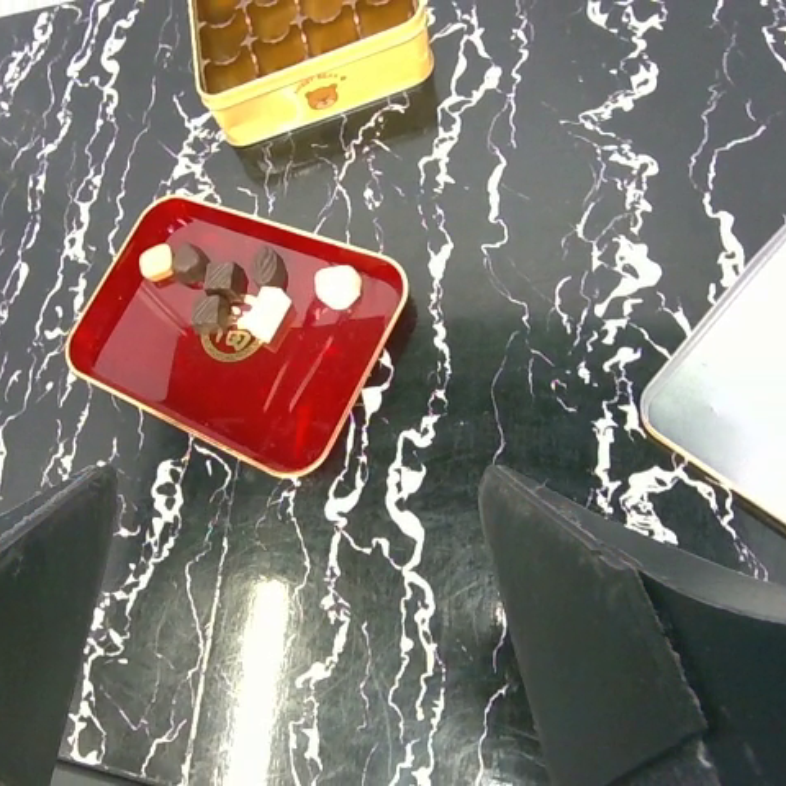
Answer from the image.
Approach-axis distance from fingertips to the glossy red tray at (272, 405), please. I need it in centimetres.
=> Counting only the direction the gripper points, the glossy red tray at (272, 405) is ahead of the jaw tips by 20.7 cm.
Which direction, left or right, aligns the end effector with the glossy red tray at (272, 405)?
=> The glossy red tray at (272, 405) lies to the gripper's left.
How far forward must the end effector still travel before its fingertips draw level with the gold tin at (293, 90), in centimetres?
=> The approach-axis offset between the TCP and the gold tin at (293, 90) is 42.1 cm.
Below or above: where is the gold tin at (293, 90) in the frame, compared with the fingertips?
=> The gold tin at (293, 90) appears above the fingertips in the frame.
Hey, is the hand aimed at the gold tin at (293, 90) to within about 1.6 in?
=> No
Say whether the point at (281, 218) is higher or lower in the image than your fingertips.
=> In the image, the point at (281, 218) appears higher than the fingertips.
